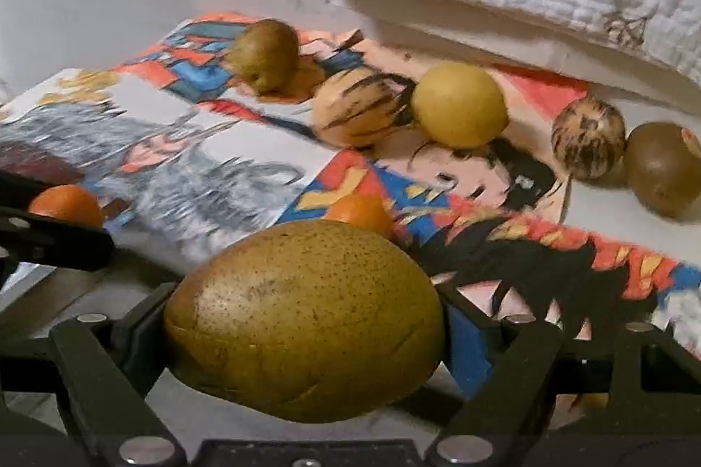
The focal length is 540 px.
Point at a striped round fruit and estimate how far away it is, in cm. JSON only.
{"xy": [355, 104], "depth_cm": 31.7}
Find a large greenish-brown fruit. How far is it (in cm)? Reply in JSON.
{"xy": [310, 320], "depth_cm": 10.4}
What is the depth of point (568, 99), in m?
0.376
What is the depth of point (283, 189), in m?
0.307
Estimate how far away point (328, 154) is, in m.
0.334
